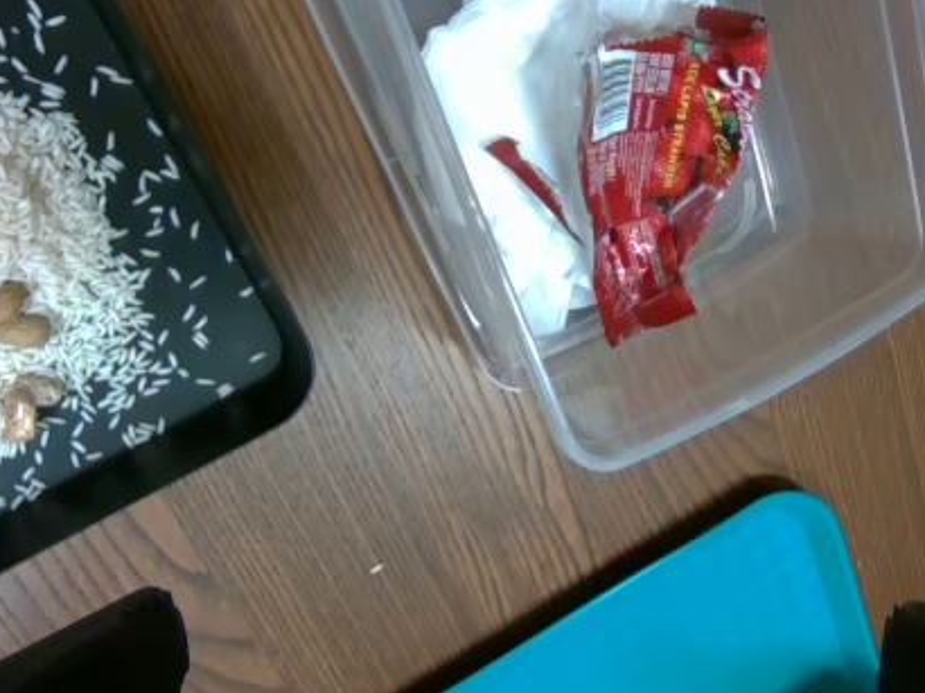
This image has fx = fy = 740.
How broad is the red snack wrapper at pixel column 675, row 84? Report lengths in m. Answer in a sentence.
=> From the image, the width of the red snack wrapper at pixel column 675, row 84 is estimated at 0.060 m.
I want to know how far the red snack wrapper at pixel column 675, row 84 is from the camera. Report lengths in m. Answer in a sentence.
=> The z-distance from the camera to the red snack wrapper at pixel column 675, row 84 is 0.267 m.
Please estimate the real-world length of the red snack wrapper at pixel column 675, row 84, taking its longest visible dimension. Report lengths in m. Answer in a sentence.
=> The physical length of the red snack wrapper at pixel column 675, row 84 comes to roughly 0.112 m.
